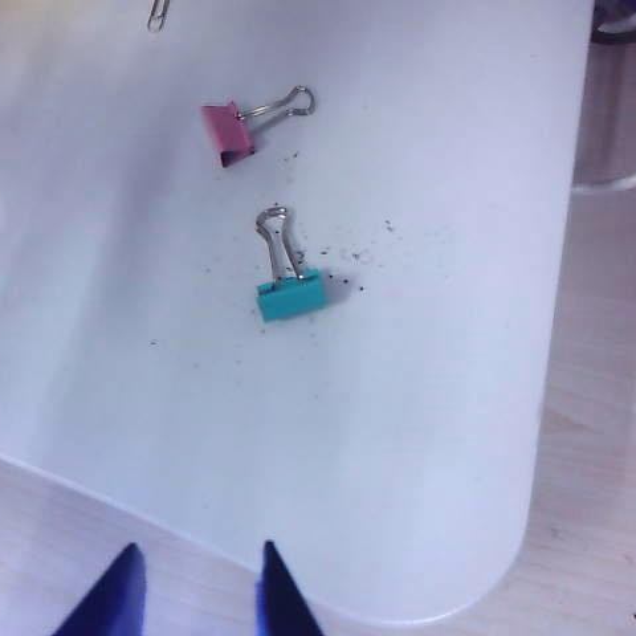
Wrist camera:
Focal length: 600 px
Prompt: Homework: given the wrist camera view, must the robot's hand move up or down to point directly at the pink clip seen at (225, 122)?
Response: up

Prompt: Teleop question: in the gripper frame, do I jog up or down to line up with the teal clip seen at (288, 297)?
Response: down

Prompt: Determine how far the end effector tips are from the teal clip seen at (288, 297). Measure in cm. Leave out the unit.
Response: 14.2

